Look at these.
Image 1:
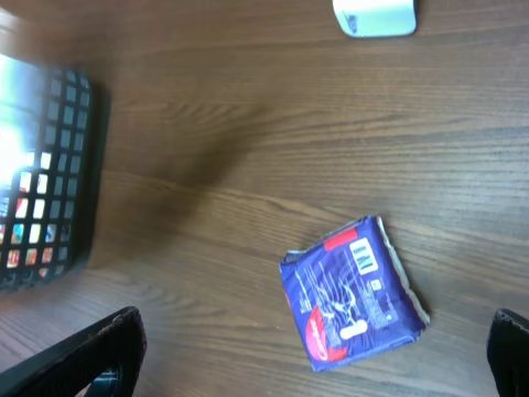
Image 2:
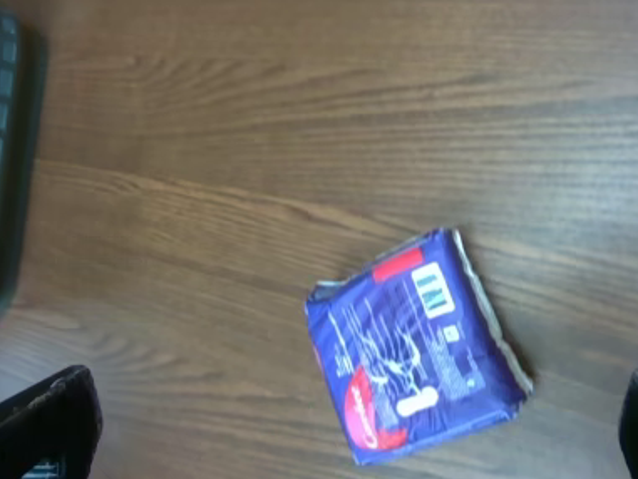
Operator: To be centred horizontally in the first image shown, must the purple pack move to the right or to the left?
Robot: left
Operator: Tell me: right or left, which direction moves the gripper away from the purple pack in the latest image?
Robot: left
